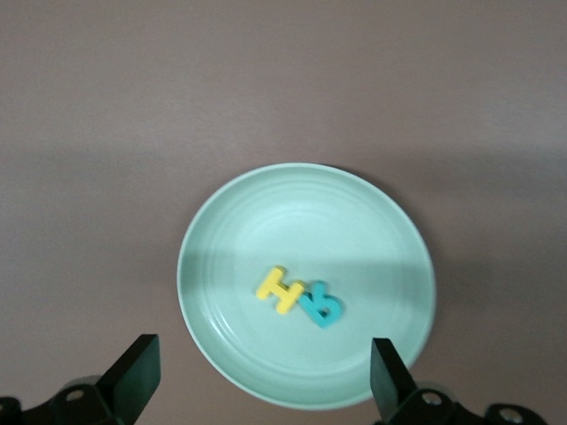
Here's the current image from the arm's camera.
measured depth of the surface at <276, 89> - 279 millimeters
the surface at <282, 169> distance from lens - 264 millimeters
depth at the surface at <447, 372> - 291 millimeters
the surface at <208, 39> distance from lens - 283 millimeters
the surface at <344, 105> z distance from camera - 272 millimeters
